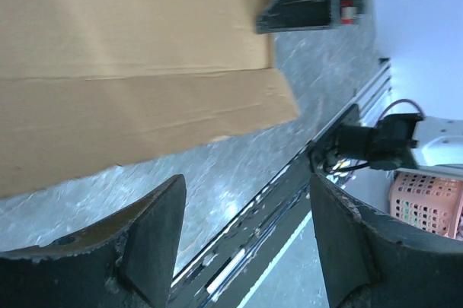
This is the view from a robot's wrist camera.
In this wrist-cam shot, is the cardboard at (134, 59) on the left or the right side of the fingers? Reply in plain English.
Hmm, left.

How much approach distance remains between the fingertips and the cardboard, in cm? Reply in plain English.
Close to 9cm.

